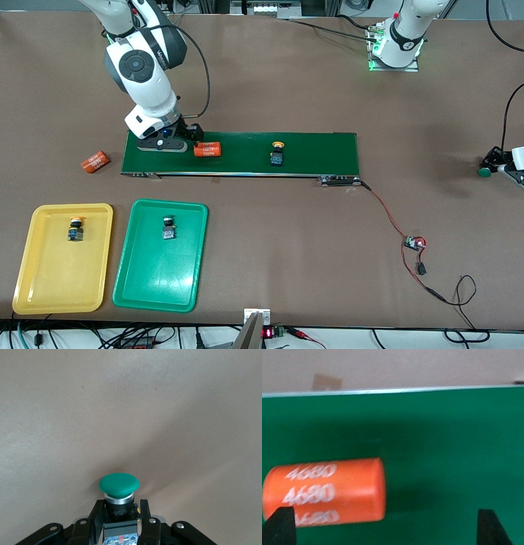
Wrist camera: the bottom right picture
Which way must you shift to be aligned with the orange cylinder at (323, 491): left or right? Left, I think.
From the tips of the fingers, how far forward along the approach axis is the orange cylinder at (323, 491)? 1.4 inches or so.
